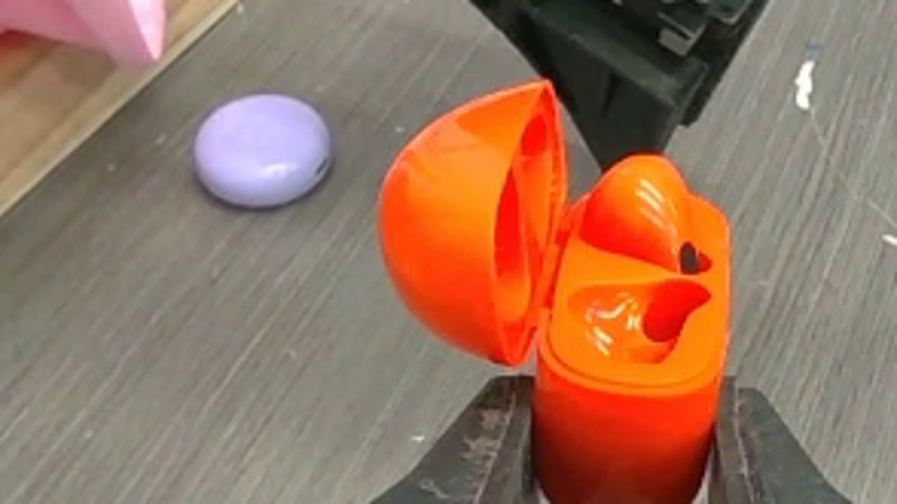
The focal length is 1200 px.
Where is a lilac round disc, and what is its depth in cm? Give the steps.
Location: (257, 145)
Endpoints: (196, 151), (331, 151)
Apparent size = 331 - 196 = 135 px
True size ≈ 4.7 cm
Depth = focal length × true size / apparent size = 1200 × 4.7 / 135 = 41.8 cm
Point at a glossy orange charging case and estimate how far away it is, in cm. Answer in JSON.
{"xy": [611, 282], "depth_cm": 13.7}
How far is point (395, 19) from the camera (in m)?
0.514
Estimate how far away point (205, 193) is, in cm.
44.0
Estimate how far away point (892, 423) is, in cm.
38.3
